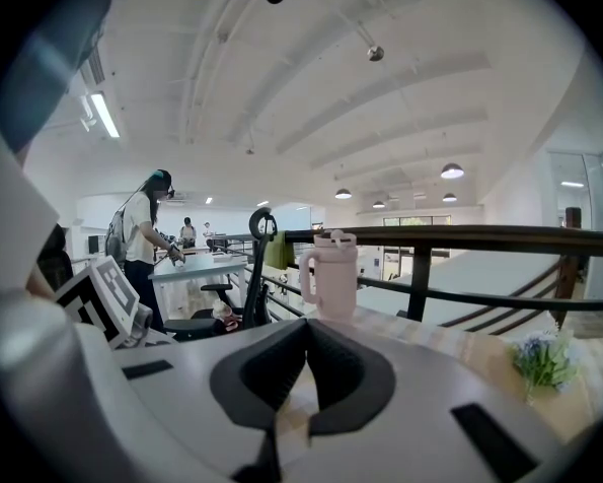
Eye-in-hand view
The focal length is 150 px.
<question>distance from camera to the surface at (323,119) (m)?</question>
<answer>About 3.044 m.</answer>
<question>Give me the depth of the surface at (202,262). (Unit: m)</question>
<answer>About 1.433 m.</answer>
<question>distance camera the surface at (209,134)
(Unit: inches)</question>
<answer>About 122.5 in.</answer>
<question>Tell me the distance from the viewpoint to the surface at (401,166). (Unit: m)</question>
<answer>About 4.422 m.</answer>
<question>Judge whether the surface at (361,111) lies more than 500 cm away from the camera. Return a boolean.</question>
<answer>False</answer>
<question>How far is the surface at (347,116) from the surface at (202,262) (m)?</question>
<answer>About 4.063 m.</answer>
